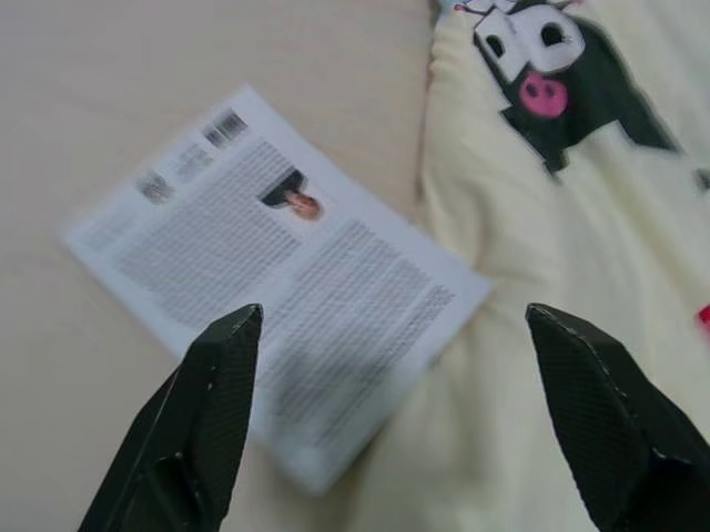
**What's the camera depth reading for pixel <280, 327>? Reply in plain English.**
It's about 19.3 cm away.

**Less than 10 cm from the camera: is that where pixel <270, 310> is?**
Nope

**How far is pixel <280, 327> away from pixel <130, 214>? Reply in plain English.**
Roughly 9.0 cm in a straight line.

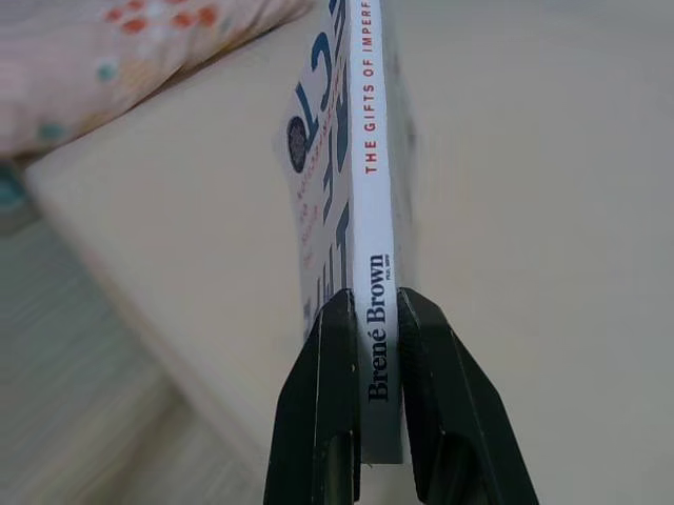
**What's the camera depth reading for pixel <145, 247>? Reply in plain English.**
It's about 45.2 cm away.

**Less than 7 cm from the camera: is that where pixel <344, 28> is?**
Nope

**How far is pixel <527, 318> away from pixel <244, 448>? Reply in plain English.**
Roughly 24.7 cm in a straight line.

